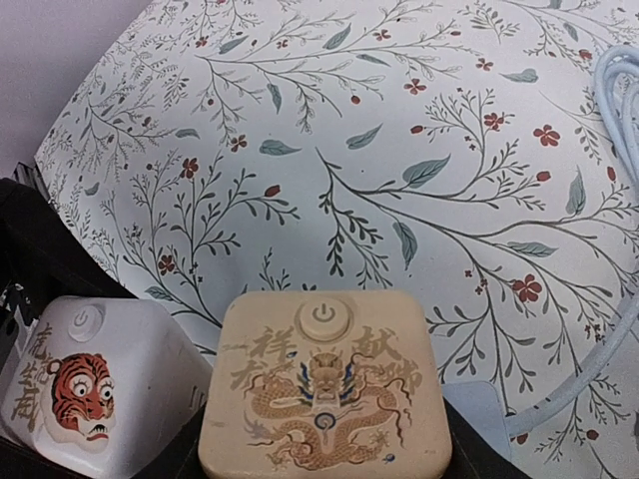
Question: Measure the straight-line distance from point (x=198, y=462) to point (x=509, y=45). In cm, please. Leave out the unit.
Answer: 28.8

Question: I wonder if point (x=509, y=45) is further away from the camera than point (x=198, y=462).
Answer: yes

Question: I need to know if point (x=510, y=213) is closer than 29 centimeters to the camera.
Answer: yes

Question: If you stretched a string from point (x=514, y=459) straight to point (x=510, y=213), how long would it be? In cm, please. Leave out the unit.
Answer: 13.4

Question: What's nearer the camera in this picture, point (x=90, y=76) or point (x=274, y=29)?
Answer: point (x=274, y=29)

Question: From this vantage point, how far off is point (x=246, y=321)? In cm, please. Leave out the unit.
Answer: 8.7

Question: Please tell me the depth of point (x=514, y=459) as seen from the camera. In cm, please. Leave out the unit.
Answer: 13.1

